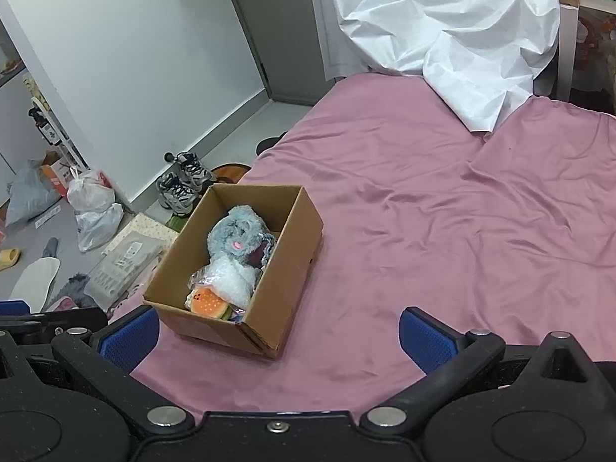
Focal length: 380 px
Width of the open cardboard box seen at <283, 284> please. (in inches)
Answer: roughly 6.9 inches
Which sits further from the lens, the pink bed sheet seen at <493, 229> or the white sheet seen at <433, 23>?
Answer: That's the white sheet.
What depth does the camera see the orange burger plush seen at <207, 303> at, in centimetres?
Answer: Depth: 42.7 centimetres.
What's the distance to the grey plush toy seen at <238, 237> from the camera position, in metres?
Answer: Looks like 0.479 metres.
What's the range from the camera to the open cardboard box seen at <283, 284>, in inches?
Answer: Roughly 15.9 inches from the viewpoint.
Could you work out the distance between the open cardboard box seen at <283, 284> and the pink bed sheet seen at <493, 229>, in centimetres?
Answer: Straight line: 26.7 centimetres.
